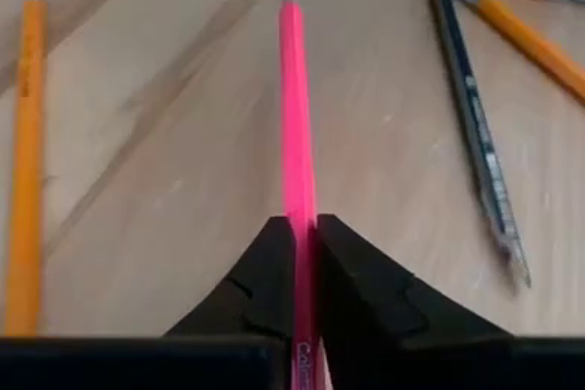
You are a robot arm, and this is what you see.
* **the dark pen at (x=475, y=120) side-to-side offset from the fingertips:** 6.3 centimetres to the right.
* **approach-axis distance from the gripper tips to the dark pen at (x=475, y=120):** 5.8 centimetres.
